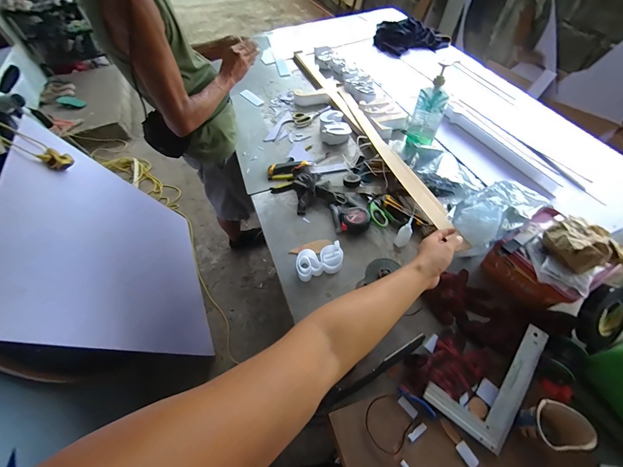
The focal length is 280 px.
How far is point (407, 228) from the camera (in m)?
0.722
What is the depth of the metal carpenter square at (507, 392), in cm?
55.8
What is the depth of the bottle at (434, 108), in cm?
88.2
